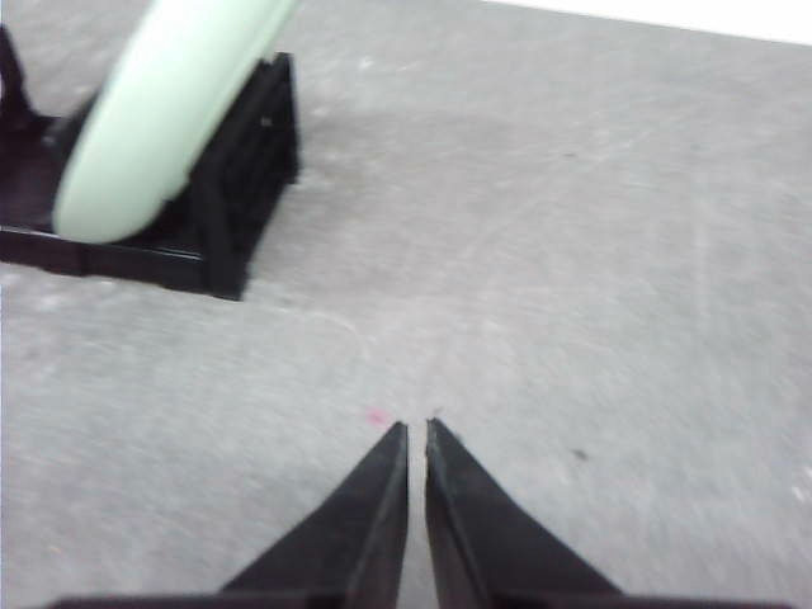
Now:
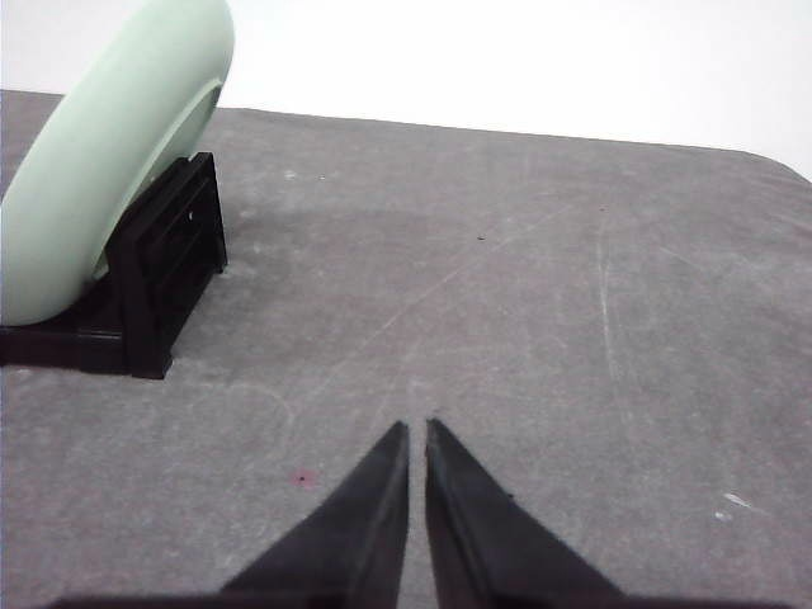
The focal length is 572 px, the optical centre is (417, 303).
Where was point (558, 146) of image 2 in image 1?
[666, 38]
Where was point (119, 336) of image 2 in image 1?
[199, 257]
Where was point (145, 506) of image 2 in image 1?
[229, 434]
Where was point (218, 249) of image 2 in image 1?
[292, 159]
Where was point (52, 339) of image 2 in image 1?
[134, 254]
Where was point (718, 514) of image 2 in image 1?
[797, 491]
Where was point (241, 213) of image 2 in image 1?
[314, 111]
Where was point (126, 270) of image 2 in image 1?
[206, 196]
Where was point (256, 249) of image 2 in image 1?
[330, 156]
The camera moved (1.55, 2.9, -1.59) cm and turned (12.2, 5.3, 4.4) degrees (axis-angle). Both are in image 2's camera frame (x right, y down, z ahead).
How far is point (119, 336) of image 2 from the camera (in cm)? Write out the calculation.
Same point in image 1: (199, 257)
Lens distortion: small
Without the rotation = (199, 257) rotated by (-12.2, -5.3, -4.4) degrees = (135, 400)
Disparity in y = 400 - 336 = 64 px
Pixels from centre = 400 - 303 = 97 px
Depth = (focal length × move down - pixels from centre × move ahead) / disparity = (572 × 2.9 - 97 × (-1.59)) / 64 = (1658.8 - (-154.23)) / 64 = 1813.03 / 64 = 28.3 cm
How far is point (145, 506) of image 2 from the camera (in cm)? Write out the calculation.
Same point in image 1: (229, 434)
Lens distortion: small
Without the rotation = (229, 434) rotated by (-12.2, -5.3, -4.4) degrees = (167, 597)
Disparity in y = 597 - 506 = 91 px
Pixels from centre = 597 - 303 = 294 px
Depth = (focal length × move down - pixels from centre × move ahead) / disparity = (572 × 2.9 - 294 × (-1.59)) / 91 = (1658.8 - (-467.46)) / 91 = 2126.26 / 91 = 23.4 cm
